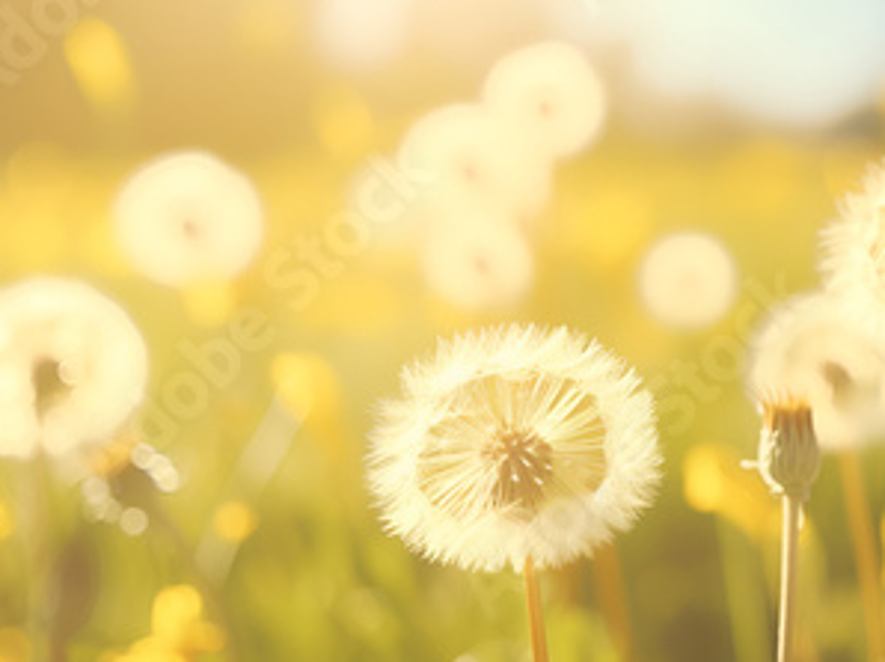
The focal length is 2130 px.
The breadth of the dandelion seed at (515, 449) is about 5 centimeters.
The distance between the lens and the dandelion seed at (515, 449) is 35 centimeters.
